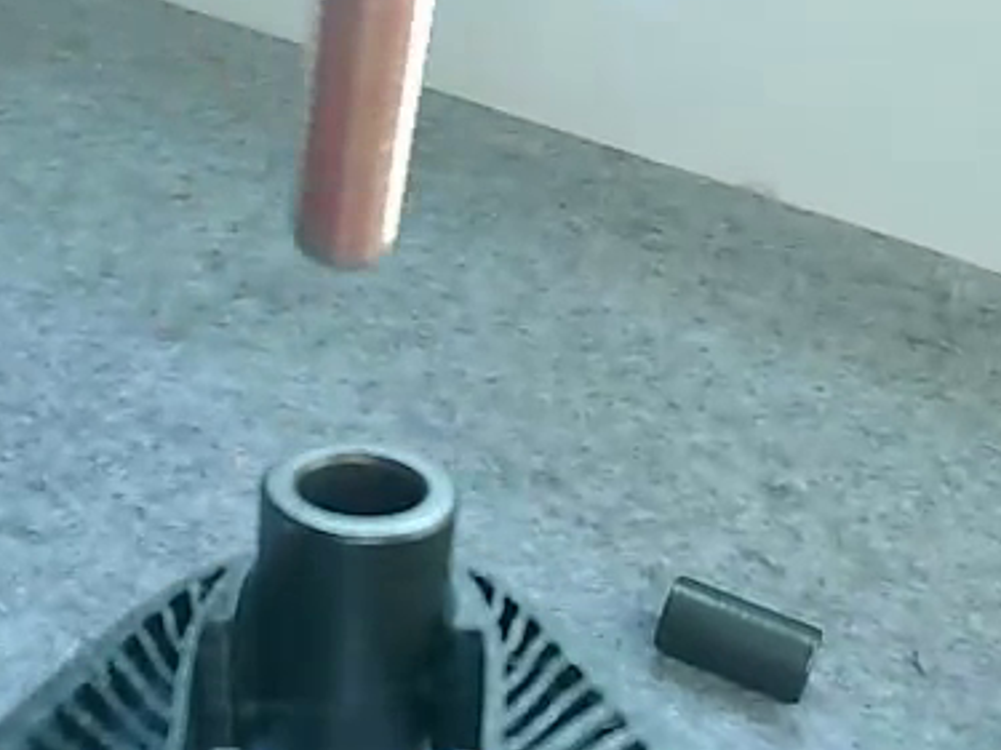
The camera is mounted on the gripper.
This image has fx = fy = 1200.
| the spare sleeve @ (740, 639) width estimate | 19 mm. |
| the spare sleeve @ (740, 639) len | 34 mm. |
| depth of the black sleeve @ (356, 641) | 116 mm. |
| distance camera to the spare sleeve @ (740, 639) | 270 mm. |
